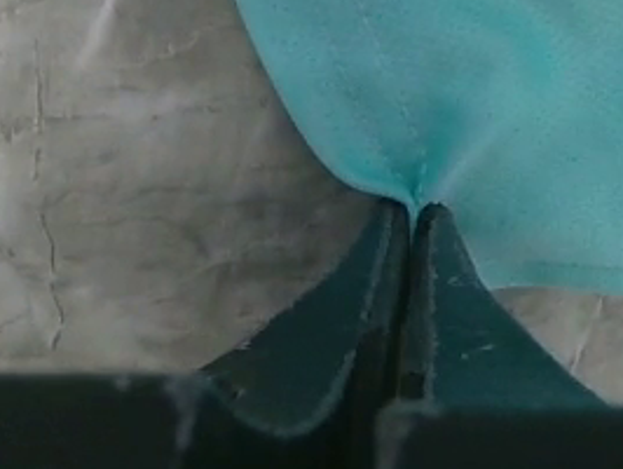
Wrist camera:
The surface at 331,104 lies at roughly 141 millimetres from the camera.
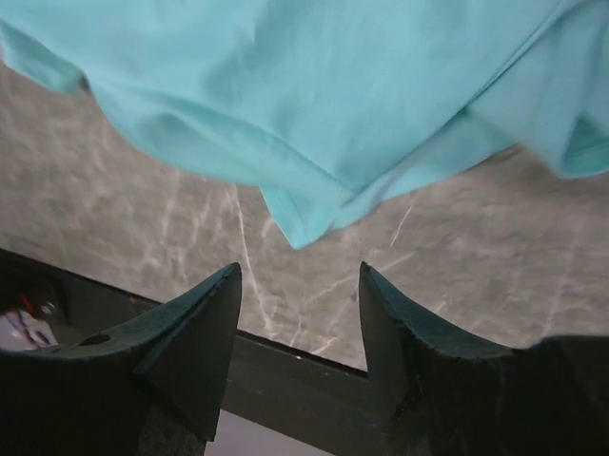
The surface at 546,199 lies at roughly 189 millimetres from the camera.
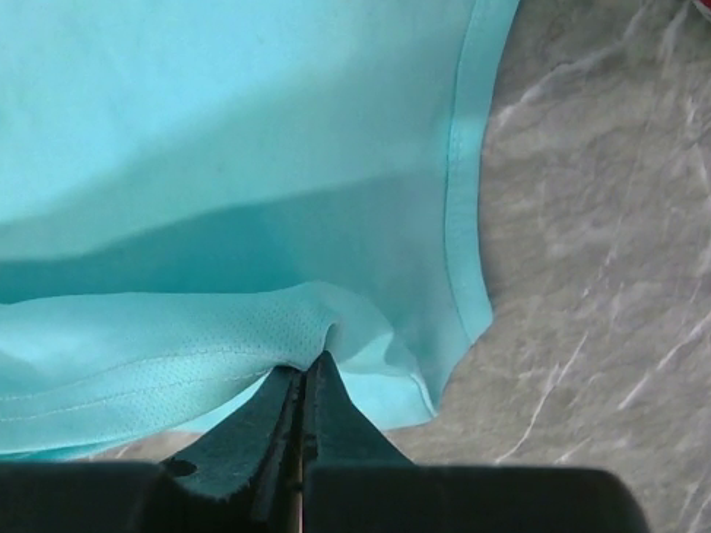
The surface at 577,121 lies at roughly 233 millimetres from the camera.
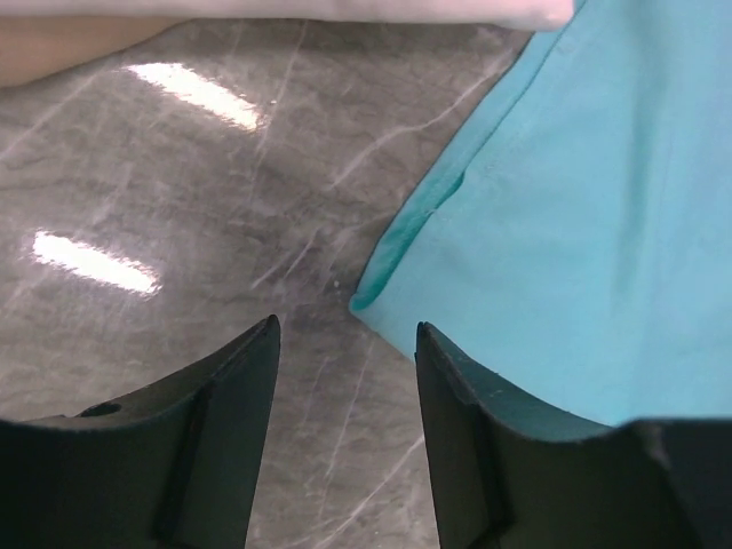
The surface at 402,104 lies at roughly 200 millimetres from the camera.
